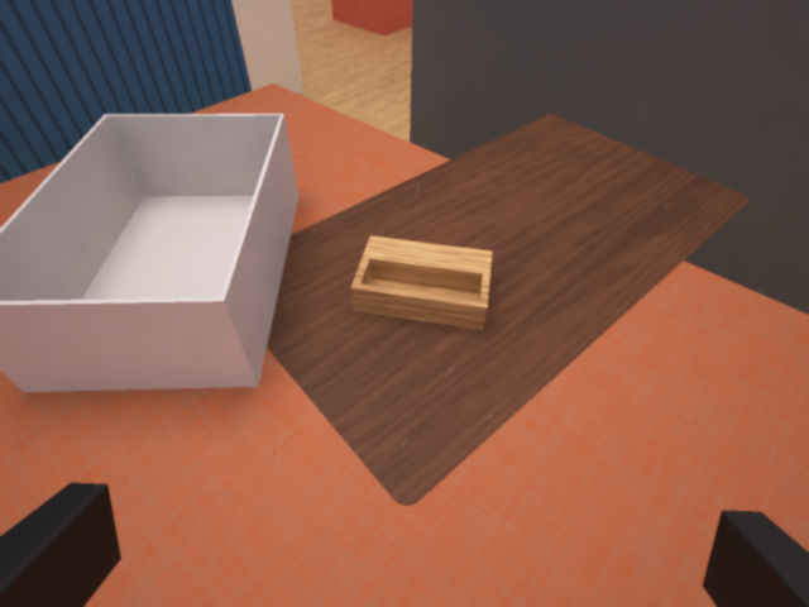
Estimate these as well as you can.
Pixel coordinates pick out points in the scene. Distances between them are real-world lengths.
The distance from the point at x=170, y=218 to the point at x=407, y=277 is 24.2 centimeters.
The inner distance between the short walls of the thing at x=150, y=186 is 22.3 centimeters.
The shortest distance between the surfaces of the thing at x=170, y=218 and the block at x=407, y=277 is 6.2 centimeters.
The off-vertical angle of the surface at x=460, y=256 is 90°.
